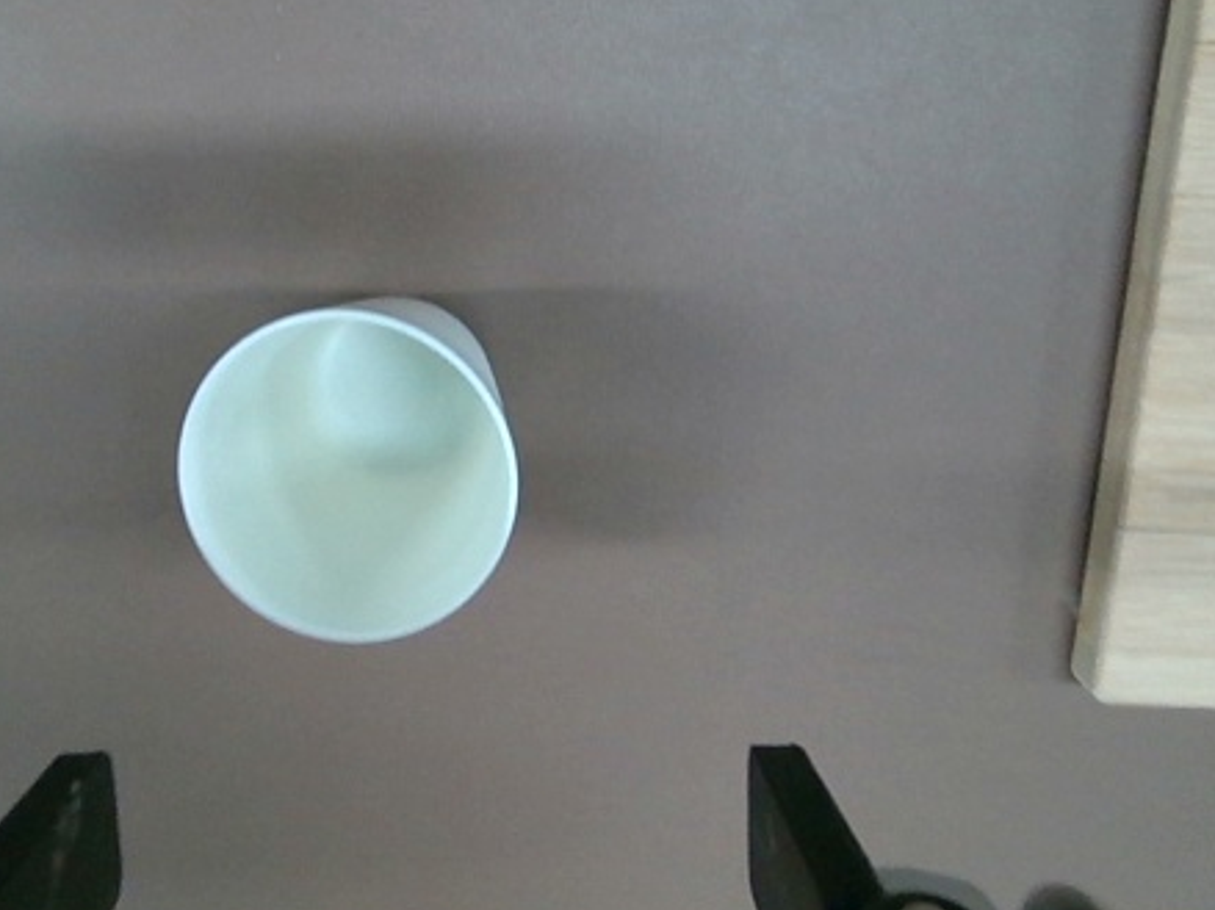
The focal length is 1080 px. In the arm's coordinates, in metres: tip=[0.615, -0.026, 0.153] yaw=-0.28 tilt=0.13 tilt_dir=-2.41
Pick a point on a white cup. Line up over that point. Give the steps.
White cup: pixel (344, 455)
Spot straight below the gripper: (473, 565)
Offset right in the image ≈ -0.044 m
Offset up in the image ≈ 0.003 m
Image right, in the arm's axes = (cos(yaw), sin(yaw)) = (cos(-0.28), sin(-0.28)) = (0.961, -0.276)
Image up, in the arm's axes = (-sin(yaw), cos(yaw)) = (0.276, 0.961)
Move = offset right * image right + offset up * image up = -0.044 * (0.961, -0.276) + 0.003 * (0.276, 0.961) = (-0.041, 0.015) m
New position = tip + move = (0.615, -0.026) + (-0.041, 0.015) = (0.574, -0.011) m
Distance to move = sqrt((-0.041)^2 + 0.015^2) = 0.044 m
Already lined up (within 0.02 m)? 0.044 >= 0.02, so no
